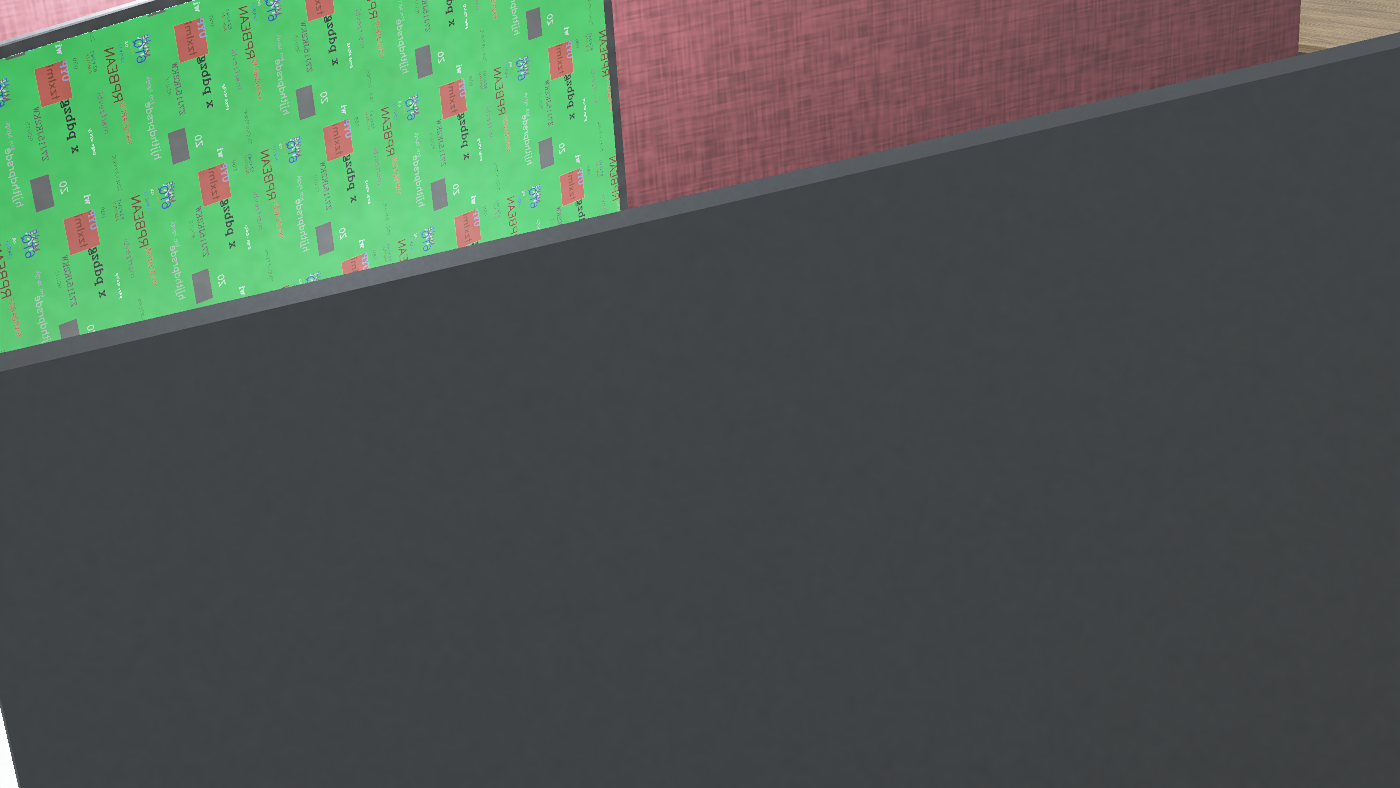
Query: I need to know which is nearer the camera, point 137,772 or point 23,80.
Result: point 137,772
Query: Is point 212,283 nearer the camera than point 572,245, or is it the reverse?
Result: point 572,245
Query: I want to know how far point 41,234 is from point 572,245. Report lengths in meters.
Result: 0.59
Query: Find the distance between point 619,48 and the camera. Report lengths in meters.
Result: 2.36
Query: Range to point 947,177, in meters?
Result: 1.30
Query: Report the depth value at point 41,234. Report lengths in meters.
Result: 1.66
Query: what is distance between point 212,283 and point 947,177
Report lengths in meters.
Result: 0.68
